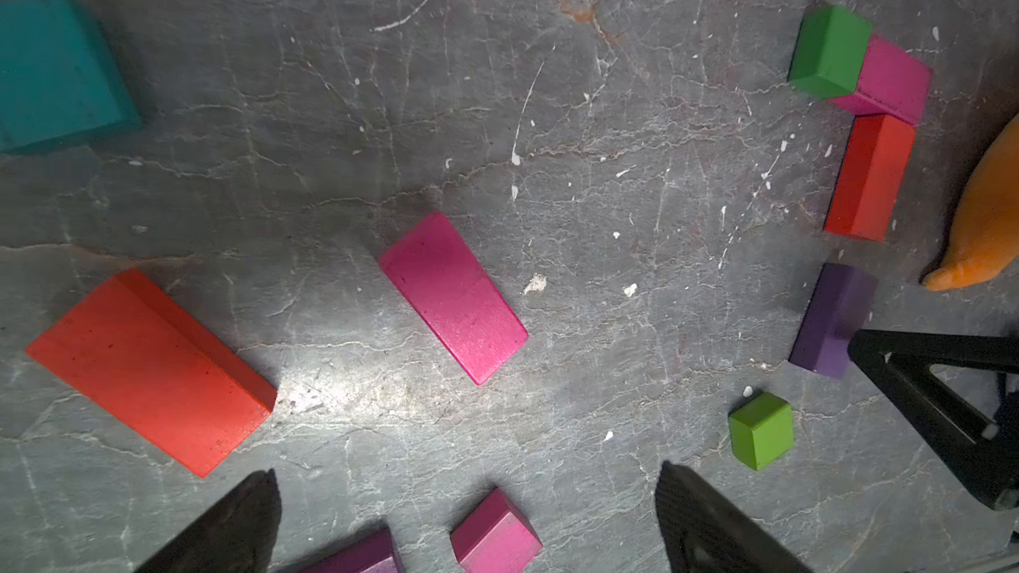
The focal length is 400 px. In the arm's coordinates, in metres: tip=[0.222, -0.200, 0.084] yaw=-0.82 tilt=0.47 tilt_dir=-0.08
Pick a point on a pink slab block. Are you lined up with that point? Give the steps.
Pink slab block: pixel (429, 264)
Where the gripper would land: (407, 377)
Gap right in the picture ~ 0.006 m
Gap up in the picture ~ 0.046 m
Picture right, in the arm's axes = (cos(yaw), sin(yaw)) = (cos(-0.82), sin(-0.82)) = (0.682, -0.731)
Picture up, in the arm's axes = (-sin(yaw), cos(yaw)) = (0.731, 0.682)
Move = gap right * picture right + gap up * picture up = 0.006 * (0.682, -0.731) + 0.046 * (0.731, 0.682) = (0.038, 0.027) m
Goal = tip + move = (0.222, -0.200) + (0.038, 0.027) = (0.260, -0.173) m
Length of the move = sqrt(0.038**2 + 0.027**2) = 0.047 m
Lined up (within 0.02 m)? 0.047 >= 0.02, so no
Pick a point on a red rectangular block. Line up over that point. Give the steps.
Red rectangular block: pixel (129, 350)
Where the gripper would land: (407, 377)
Gap right in the picture ~ -0.084 m
Gap up in the picture ~ 0.027 m
Picture right, in the arm's axes = (cos(yaw), sin(yaw)) = (cos(-0.82), sin(-0.82)) = (0.682, -0.731)
Picture up, in the arm's axes = (-sin(yaw), cos(yaw)) = (0.731, 0.682)
Move = gap right * picture right + gap up * picture up = -0.084 * (0.682, -0.731) + 0.027 * (0.731, 0.682) = (-0.038, 0.080) m
Goal = tip + move = (0.222, -0.200) + (-0.038, 0.080) = (0.184, -0.120) m
Length of the move = sqrt((-0.038)**2 + 0.080**2) = 0.089 m
Lined up before moving (within 0.02 m)? 0.089 >= 0.02, so no
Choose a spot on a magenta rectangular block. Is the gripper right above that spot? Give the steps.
Magenta rectangular block: pixel (495, 544)
Where the gripper would land: (407, 377)
Gap right in the picture ~ 0.034 m
Gap up in the picture ~ -0.072 m
Picture right, in the arm's axes = (cos(yaw), sin(yaw)) = (cos(-0.82), sin(-0.82)) = (0.682, -0.731)
Picture up, in the arm's axes = (-sin(yaw), cos(yaw)) = (0.731, 0.682)
Move = gap right * picture right + gap up * picture up = 0.034 * (0.682, -0.731) + (-0.072) * (0.731, 0.682) = (-0.029, -0.074) m
Goal = tip + move = (0.222, -0.200) + (-0.029, -0.074) = (0.193, -0.274) m
Length of the move = sqrt((-0.029)**2 + (-0.074)**2) = 0.079 m
Lined up (within 0.02 m)? 0.079 >= 0.02, so no
